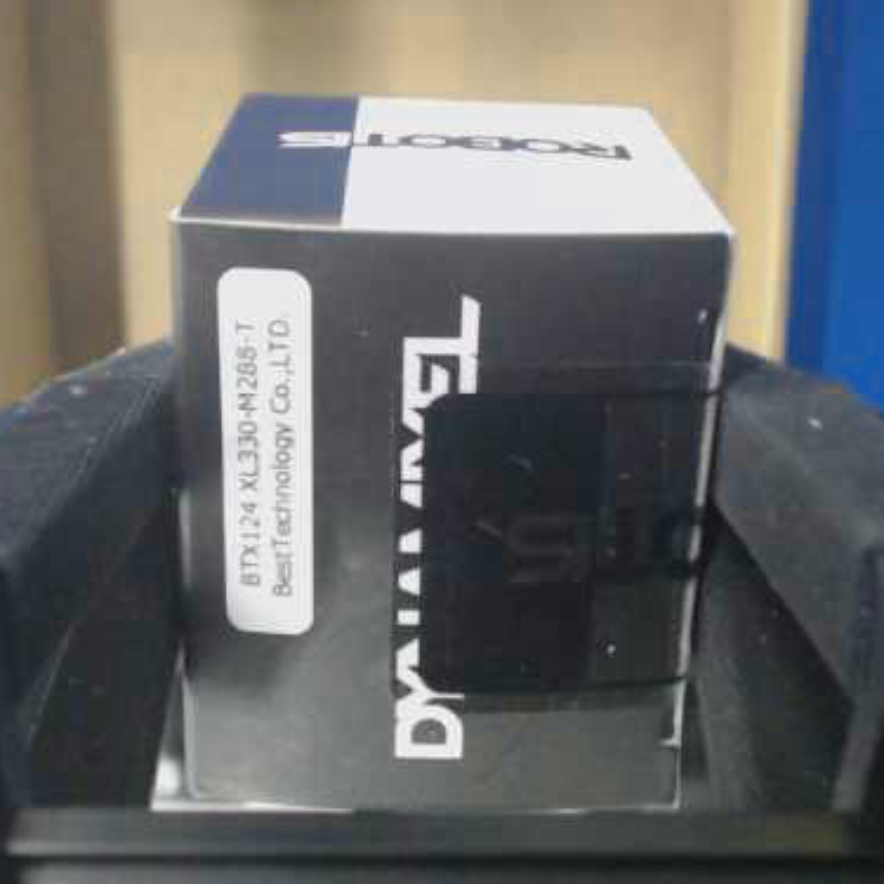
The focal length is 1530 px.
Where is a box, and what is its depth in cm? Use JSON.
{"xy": [449, 312], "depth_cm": 12.2}
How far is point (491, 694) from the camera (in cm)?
13.5
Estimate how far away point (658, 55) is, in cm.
44.7
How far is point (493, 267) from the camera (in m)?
0.120
